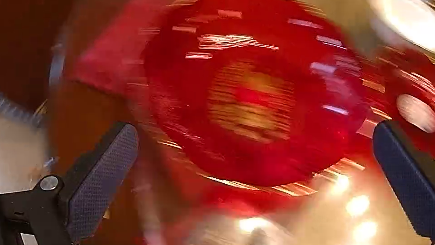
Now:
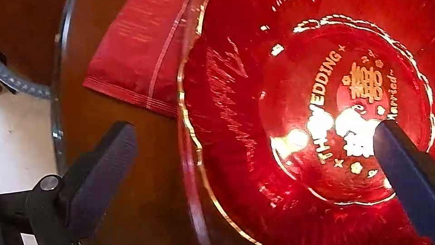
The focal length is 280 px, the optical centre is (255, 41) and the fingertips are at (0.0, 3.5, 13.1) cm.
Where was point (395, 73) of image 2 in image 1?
[288, 82]
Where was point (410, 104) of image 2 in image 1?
[297, 104]
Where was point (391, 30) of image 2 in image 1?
[286, 54]
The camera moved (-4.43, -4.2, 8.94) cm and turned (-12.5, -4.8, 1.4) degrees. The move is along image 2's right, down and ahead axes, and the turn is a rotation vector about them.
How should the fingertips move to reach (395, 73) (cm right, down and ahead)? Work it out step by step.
Match in image 1: (288, 82)
Lens distortion: too large to triangulate
Depth by eye ≈ 17.8 cm
Right of the camera ≈ 9.9 cm
Down from the camera ≈ 2.3 cm
Offset = (right, down, depth) − fingertips = (9.9, 2.3, 17.8) − (0.0, 3.5, 13.1) = (9.9, -1.2, 4.7) cm
Between the fingers? no
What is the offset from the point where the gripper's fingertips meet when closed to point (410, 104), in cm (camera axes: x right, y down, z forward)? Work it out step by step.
Match in image 1: (297, 104)
Lens distortion: too large to triangulate
Depth by eye ≈ 16.7 cm
Right of the camera ≈ 10.6 cm
Down from the camera ≈ 4.3 cm
Offset = (right, down, depth) − fingertips = (10.6, 4.3, 16.7) − (0.0, 3.5, 13.1) = (10.6, 0.8, 3.6) cm
Between the fingers? no
